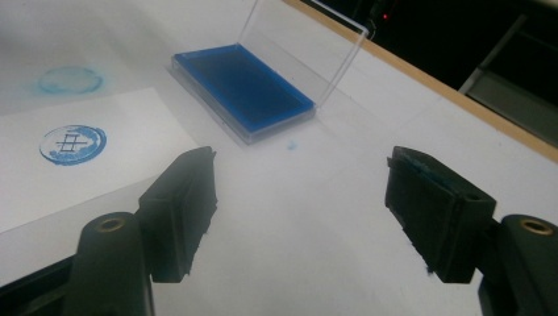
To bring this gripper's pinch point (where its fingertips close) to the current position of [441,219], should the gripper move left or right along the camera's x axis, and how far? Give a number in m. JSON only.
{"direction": "right", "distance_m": 0.033}

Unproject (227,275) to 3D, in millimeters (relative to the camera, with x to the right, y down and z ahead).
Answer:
(-31, 70, 170)

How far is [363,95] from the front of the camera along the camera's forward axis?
1.170 ft

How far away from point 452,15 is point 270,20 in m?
1.48

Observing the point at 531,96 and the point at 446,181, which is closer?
the point at 446,181

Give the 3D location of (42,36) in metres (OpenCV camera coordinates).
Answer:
(-0.246, -0.127, 0.296)

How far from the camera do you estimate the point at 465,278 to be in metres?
0.07

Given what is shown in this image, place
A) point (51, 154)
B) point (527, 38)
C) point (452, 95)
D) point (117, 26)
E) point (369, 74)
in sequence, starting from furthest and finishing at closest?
point (527, 38), point (452, 95), point (369, 74), point (117, 26), point (51, 154)

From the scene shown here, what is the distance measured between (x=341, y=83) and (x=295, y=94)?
0.321ft

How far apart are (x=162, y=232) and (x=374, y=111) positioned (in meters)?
0.31

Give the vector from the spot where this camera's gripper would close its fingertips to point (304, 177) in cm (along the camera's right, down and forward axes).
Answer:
(1.3, 1.0, 12.7)

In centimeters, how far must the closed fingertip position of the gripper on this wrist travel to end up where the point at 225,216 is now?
10.3

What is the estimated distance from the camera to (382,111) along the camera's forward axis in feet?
1.11

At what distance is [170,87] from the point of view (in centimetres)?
28.3

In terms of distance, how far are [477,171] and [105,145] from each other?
349mm

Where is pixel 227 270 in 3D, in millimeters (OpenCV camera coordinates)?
(-31, 68, 172)

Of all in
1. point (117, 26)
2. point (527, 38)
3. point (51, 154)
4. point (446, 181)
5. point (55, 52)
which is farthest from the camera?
point (527, 38)

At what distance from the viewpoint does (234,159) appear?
235 millimetres

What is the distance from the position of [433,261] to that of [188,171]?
71mm

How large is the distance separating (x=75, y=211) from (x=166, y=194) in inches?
5.87

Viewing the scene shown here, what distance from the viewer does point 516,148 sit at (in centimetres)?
34.7

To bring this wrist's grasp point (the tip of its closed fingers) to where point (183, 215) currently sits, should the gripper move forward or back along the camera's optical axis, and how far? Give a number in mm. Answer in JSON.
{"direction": "back", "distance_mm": 41}

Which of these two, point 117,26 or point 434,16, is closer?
point 117,26

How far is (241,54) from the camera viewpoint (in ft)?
1.08

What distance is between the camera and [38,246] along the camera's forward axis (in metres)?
0.16

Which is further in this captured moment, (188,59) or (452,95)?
(452,95)

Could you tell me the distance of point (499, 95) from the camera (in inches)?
56.56
